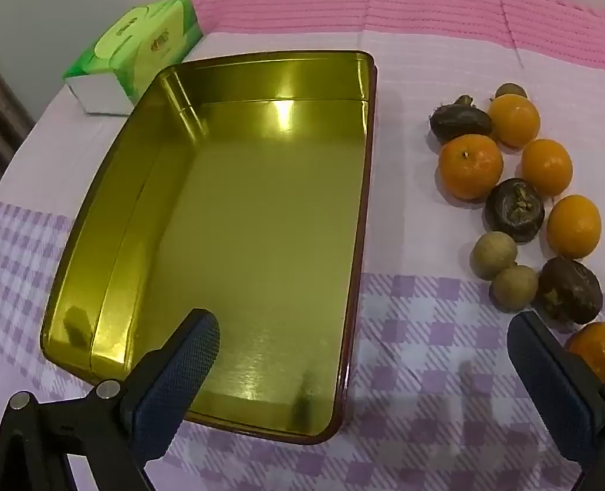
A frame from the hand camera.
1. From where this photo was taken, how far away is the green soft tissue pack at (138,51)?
282 mm
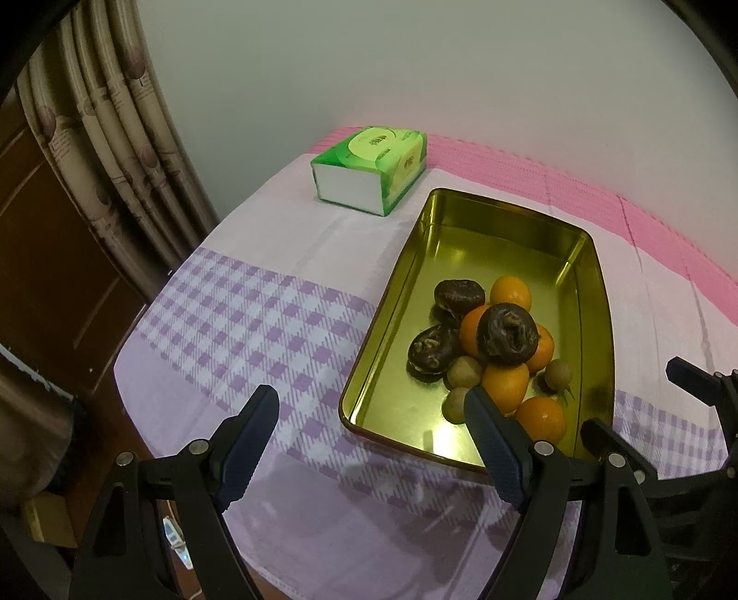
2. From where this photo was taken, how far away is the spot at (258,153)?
654 mm
